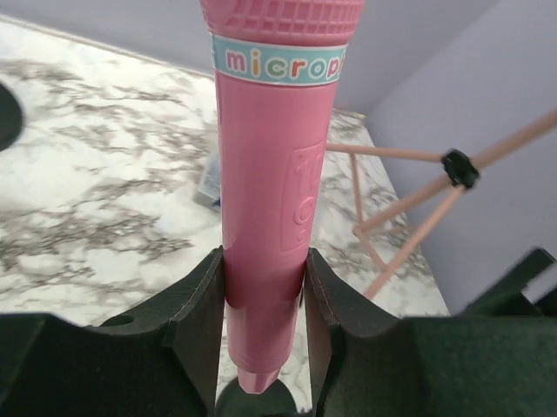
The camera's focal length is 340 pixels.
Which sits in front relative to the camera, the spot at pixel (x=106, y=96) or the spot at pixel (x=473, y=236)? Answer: the spot at pixel (x=106, y=96)
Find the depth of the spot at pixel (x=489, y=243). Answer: 71.7 cm
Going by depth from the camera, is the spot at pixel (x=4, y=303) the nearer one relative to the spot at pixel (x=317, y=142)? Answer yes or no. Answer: no
